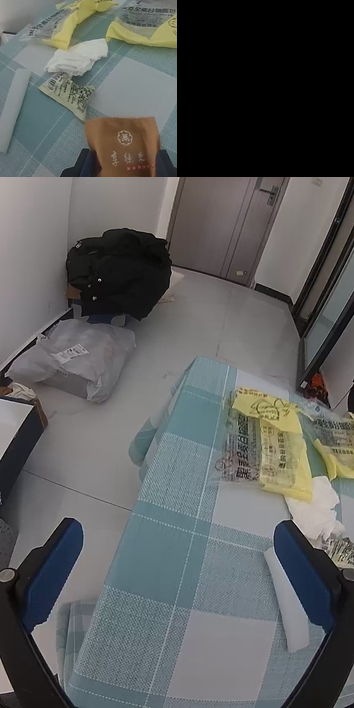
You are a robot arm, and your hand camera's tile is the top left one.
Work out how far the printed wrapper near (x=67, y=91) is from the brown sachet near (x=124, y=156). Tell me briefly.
Roughly 8.1 cm.
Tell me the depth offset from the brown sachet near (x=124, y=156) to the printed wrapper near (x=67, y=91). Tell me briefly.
by 5.1 cm
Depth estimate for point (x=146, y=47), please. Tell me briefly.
Somewhere near 19.1 cm.
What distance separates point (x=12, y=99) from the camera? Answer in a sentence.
The depth is 17.9 cm.
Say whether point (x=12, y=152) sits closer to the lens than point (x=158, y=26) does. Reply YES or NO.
YES
